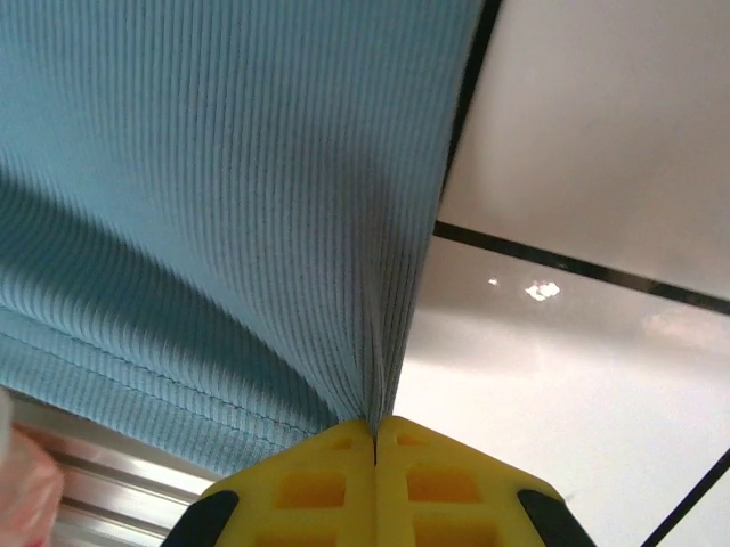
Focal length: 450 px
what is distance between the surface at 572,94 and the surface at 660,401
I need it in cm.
8.6 centimetres.
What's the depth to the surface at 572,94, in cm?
9.1 centimetres.
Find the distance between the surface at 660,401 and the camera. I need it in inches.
4.7 inches.
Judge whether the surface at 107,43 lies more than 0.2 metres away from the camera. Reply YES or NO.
NO.
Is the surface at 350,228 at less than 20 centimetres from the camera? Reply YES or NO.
YES.
